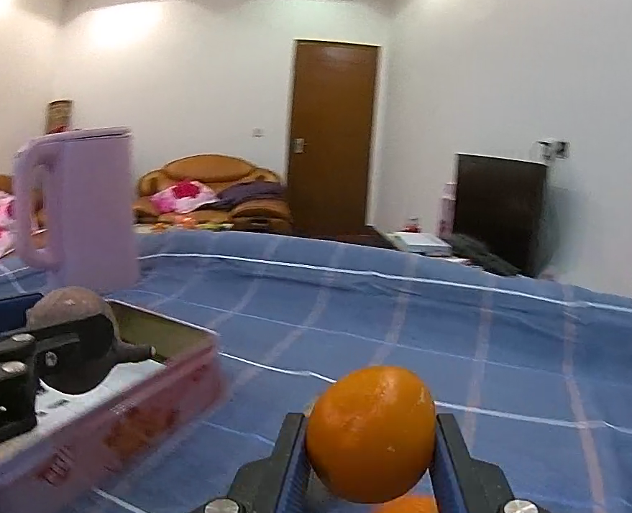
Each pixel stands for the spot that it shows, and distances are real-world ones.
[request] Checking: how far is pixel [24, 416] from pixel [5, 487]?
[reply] about 0.4 feet
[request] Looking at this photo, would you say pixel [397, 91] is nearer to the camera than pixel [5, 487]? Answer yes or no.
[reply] no
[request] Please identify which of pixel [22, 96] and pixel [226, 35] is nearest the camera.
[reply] pixel [22, 96]
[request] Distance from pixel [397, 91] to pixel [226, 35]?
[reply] about 6.1 feet
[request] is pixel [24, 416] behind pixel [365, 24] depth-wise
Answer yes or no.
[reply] no
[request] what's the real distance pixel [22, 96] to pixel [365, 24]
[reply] about 11.5 feet
